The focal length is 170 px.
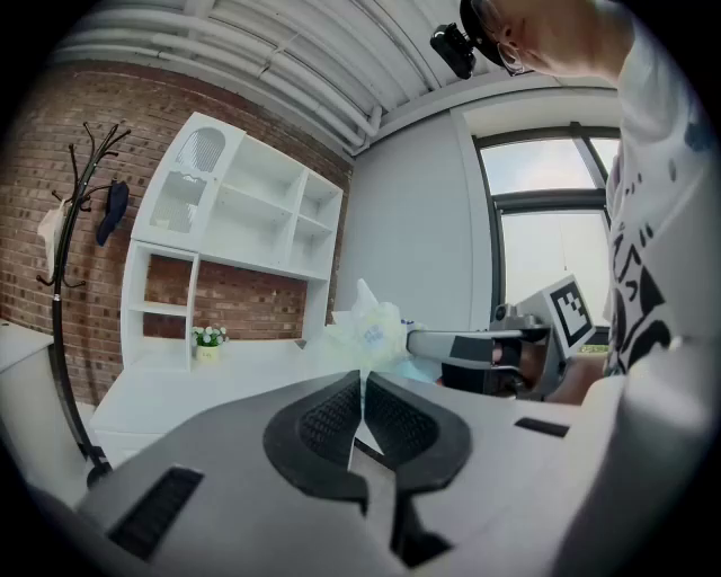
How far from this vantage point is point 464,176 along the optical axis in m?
0.88

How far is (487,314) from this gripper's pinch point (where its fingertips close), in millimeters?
875

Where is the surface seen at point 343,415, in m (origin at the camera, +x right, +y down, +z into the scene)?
(-0.010, 0.071, 0.081)

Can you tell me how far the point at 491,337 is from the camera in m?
0.12

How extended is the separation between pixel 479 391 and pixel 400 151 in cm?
174.6

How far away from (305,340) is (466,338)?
1170 millimetres

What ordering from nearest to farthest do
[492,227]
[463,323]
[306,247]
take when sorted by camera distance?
1. [463,323]
2. [492,227]
3. [306,247]

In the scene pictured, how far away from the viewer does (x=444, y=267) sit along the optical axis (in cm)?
91.8

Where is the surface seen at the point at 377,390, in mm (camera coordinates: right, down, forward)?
(10, 60, 90)

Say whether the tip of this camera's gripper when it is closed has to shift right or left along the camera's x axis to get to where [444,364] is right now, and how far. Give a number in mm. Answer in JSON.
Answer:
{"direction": "right", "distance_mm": 70}

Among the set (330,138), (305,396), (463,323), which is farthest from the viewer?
(330,138)

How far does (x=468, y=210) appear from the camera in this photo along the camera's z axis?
2.804 ft

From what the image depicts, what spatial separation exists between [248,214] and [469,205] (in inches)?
52.10

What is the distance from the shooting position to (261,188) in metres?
0.93

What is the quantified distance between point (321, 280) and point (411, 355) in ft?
3.23

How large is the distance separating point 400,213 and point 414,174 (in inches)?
13.98

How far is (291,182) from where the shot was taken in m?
1.01

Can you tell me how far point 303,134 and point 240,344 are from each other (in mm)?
1761

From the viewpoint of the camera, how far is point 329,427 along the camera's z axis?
0.07 meters

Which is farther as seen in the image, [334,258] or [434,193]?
[334,258]

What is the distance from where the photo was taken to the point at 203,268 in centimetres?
75.7

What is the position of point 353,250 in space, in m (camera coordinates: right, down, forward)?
(-0.066, -0.320, 1.420)

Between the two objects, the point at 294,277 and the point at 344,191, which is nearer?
the point at 294,277

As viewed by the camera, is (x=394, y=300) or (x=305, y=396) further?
(x=394, y=300)

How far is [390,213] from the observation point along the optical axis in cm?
122.8

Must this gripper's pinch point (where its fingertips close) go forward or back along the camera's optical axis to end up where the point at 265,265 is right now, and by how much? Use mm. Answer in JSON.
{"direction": "forward", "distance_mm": 662}

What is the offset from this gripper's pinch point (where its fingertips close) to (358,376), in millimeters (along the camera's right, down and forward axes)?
(-9, 2, -11)
